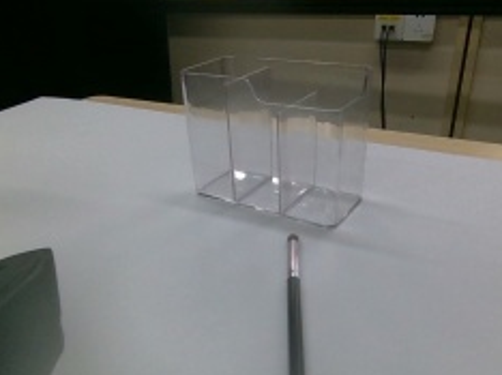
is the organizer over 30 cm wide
no
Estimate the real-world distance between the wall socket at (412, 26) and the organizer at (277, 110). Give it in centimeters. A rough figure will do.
Close to 128 cm.
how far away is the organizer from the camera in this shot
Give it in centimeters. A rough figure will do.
Its depth is about 31 cm.
